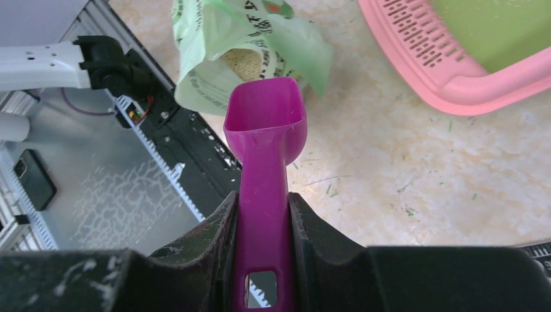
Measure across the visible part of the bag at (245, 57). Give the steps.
Physical span ~ 18.7 cm
Edges: (180, 57), (332, 57)
Apparent span = 332 - 180 = 152 px
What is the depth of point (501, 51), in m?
0.39
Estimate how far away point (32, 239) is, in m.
0.68
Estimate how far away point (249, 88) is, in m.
0.21
